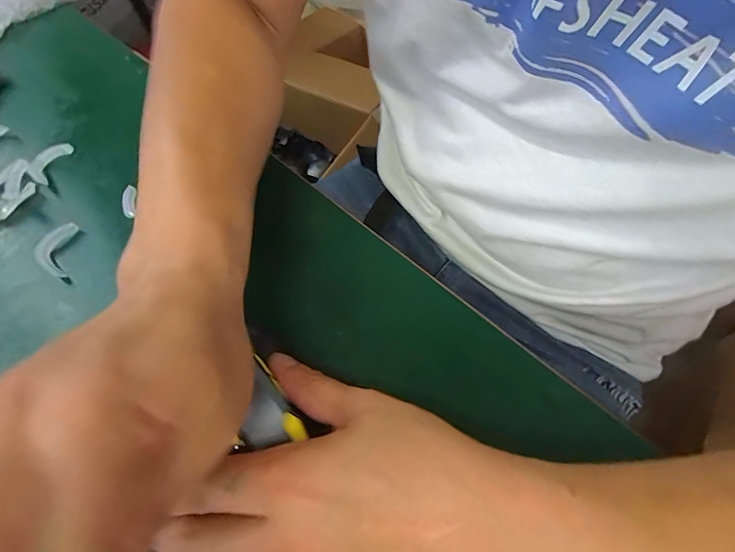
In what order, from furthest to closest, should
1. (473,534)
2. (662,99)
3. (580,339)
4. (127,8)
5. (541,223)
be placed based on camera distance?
1. (127,8)
2. (580,339)
3. (541,223)
4. (662,99)
5. (473,534)

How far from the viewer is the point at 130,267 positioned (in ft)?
0.665

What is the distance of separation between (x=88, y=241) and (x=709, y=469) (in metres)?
0.399

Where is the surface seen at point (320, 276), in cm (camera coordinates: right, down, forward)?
(-3.3, 0.0, 28.3)

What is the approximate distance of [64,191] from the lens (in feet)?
1.079

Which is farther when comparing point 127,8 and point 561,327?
point 127,8

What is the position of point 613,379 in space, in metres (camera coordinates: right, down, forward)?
(0.220, 0.092, 0.359)

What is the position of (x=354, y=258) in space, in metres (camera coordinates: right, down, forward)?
(-0.010, -0.013, 0.293)

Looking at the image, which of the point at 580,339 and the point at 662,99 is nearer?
the point at 662,99

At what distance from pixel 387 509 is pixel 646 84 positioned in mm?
217

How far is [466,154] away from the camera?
0.287 metres

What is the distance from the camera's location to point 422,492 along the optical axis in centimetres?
16.1

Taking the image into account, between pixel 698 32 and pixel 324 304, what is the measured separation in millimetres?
231

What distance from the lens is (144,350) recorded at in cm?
14.7

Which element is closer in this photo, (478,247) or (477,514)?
(477,514)

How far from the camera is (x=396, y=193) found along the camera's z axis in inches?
14.41

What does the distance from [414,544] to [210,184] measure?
0.198m

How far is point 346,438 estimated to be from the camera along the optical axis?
179 millimetres

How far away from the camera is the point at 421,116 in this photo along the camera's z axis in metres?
0.333

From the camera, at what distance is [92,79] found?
400 mm

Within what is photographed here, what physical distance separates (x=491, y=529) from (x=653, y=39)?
0.218 meters

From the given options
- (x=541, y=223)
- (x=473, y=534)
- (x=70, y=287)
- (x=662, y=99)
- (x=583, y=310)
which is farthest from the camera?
(x=583, y=310)

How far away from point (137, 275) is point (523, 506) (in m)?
0.199
